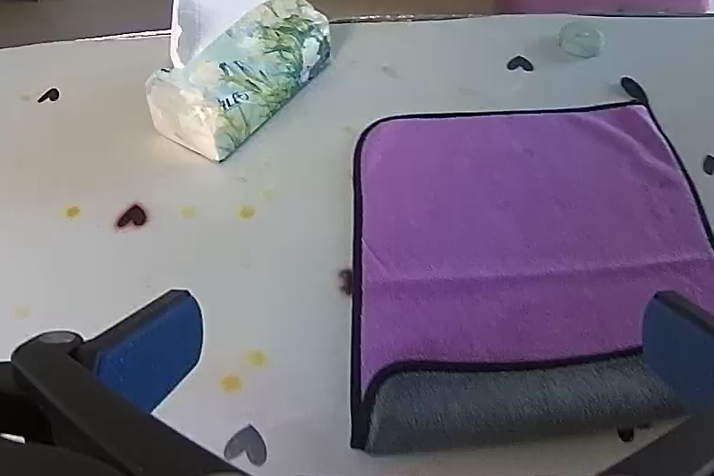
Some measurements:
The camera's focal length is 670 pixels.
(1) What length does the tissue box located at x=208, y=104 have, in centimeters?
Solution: around 18.5 centimeters
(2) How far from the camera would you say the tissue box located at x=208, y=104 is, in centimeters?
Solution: Around 54.0 centimeters.
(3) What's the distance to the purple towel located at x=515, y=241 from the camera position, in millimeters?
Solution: Looks like 516 millimeters.
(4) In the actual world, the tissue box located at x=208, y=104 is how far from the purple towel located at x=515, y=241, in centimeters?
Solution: Around 27.6 centimeters.
